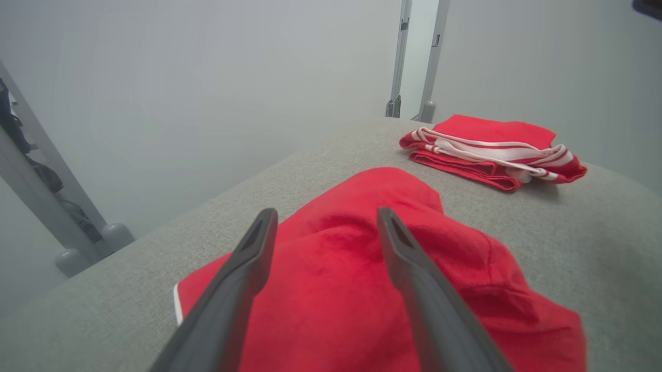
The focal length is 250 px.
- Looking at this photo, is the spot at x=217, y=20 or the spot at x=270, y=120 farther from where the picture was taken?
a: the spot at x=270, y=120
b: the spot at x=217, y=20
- a
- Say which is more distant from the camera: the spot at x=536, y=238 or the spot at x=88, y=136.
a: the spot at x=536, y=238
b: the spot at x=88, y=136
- b
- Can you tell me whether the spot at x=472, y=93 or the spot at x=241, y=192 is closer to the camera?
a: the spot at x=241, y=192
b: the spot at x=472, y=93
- a
